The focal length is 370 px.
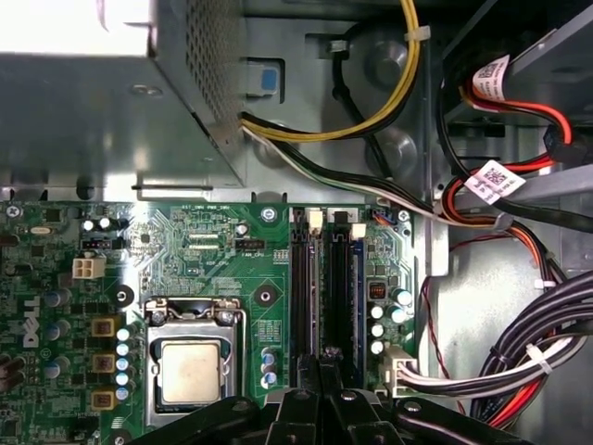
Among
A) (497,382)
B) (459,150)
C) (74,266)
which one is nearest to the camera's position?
(497,382)

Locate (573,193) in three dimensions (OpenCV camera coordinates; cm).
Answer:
(8.1, -1.0, 10.6)

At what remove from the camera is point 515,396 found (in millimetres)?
147

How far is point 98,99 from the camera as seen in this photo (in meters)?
0.072

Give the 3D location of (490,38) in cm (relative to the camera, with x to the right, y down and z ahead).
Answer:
(7.7, -7.4, 14.2)

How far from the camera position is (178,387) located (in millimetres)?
186

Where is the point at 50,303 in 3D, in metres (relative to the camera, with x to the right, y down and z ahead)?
(-0.125, 0.039, 0.185)

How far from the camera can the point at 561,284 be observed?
0.489 ft

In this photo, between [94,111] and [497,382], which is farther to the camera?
[497,382]

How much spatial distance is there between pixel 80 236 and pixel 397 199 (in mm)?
167

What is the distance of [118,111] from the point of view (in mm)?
79

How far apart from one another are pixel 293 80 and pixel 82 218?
13.7 centimetres

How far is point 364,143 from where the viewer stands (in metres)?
0.209

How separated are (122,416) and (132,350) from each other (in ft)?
0.116

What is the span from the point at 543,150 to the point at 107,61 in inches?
9.05

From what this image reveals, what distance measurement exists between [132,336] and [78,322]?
0.030 meters

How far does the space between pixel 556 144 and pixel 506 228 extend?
2.13 inches

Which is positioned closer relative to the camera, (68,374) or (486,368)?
(486,368)

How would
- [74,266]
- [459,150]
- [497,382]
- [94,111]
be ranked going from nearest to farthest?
[94,111] → [497,382] → [74,266] → [459,150]

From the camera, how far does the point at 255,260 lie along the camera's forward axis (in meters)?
0.195

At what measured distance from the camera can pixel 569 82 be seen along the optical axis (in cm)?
15.0

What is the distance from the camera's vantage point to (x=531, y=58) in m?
0.133

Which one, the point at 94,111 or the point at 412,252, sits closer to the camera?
the point at 94,111
